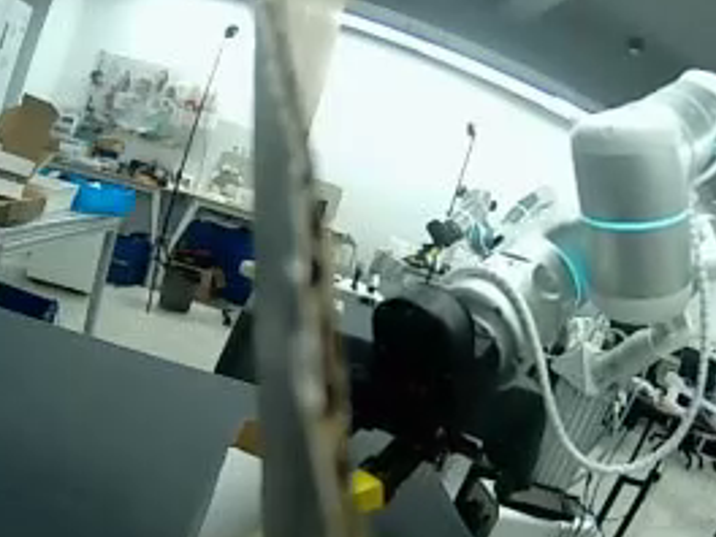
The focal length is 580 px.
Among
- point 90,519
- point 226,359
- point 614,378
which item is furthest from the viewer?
point 614,378

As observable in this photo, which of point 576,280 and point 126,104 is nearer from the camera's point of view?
point 576,280

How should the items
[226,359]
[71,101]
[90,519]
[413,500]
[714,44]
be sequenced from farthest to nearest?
[71,101], [714,44], [226,359], [413,500], [90,519]

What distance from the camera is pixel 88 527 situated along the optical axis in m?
0.331

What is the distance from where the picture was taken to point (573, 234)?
1.683 feet

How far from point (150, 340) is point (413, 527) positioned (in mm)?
2746

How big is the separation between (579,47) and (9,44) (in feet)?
15.160

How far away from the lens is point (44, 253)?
3.355m

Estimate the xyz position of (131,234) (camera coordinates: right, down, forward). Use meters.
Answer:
(-1.721, -0.285, 4.133)

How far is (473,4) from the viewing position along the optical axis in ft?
14.336

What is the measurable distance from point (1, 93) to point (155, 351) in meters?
2.524

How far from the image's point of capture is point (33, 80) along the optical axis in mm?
3843

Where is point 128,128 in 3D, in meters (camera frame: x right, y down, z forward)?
(-1.907, -1.229, 4.483)

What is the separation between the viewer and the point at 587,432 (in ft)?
6.128

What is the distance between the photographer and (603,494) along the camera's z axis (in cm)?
231.0

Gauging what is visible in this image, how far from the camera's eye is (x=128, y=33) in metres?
4.438

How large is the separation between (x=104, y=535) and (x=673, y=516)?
357.9 cm

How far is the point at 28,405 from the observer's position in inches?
17.91

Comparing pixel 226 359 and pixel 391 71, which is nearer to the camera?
pixel 226 359

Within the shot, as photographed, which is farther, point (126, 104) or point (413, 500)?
point (126, 104)

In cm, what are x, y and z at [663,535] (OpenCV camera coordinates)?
(171.1, 137.9, 254.2)

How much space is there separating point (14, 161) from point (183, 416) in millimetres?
1040

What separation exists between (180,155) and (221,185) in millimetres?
448
